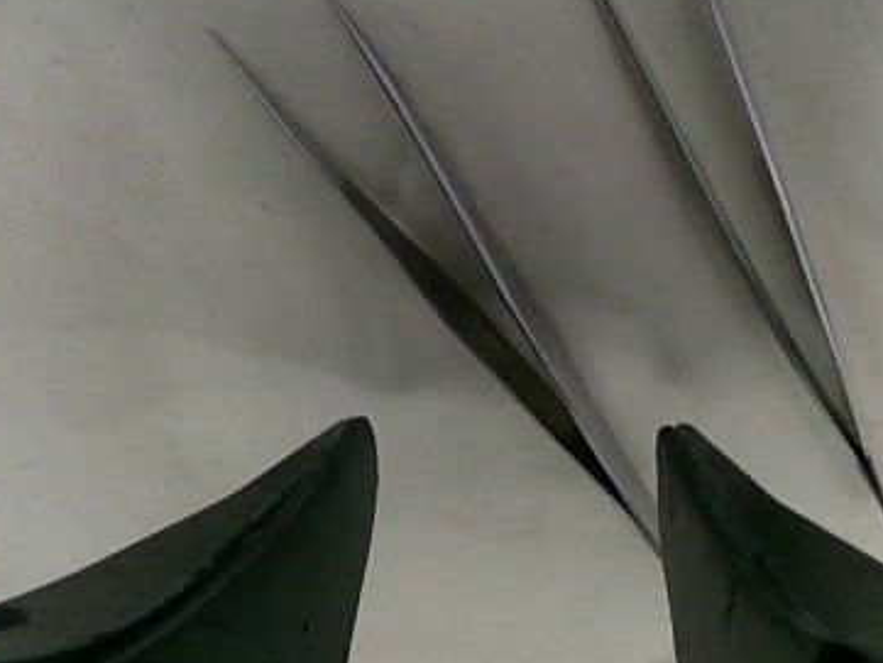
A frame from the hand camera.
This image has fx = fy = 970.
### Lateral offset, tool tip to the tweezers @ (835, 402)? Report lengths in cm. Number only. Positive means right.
5.3

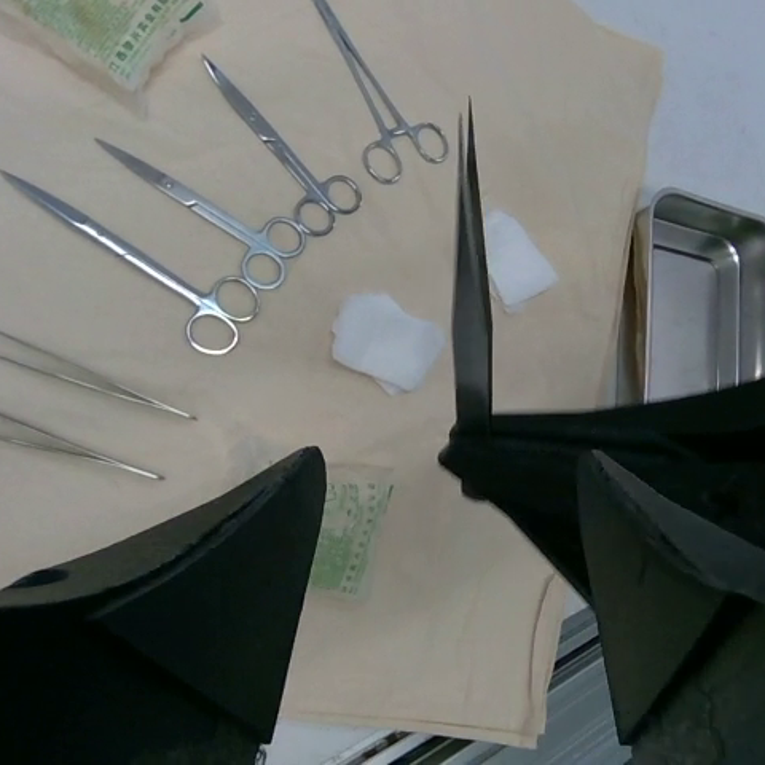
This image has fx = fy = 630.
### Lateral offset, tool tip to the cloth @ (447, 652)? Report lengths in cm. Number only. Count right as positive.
-1.5

